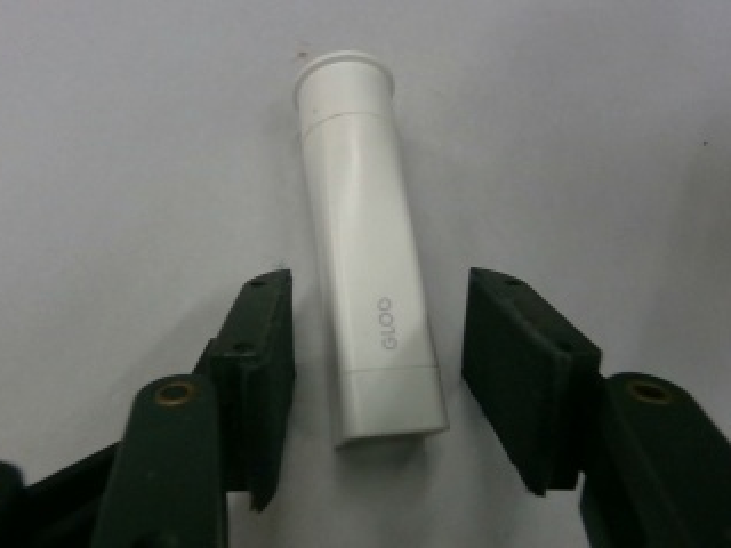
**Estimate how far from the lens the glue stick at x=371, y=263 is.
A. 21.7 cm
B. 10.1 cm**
B

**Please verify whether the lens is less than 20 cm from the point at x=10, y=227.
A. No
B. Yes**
B

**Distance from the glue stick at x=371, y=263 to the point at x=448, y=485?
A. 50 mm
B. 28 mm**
A

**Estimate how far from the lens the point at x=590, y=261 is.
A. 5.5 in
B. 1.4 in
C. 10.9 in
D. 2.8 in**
A

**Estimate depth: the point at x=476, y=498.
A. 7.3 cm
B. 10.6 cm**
B

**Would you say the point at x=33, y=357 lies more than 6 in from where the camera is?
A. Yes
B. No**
B

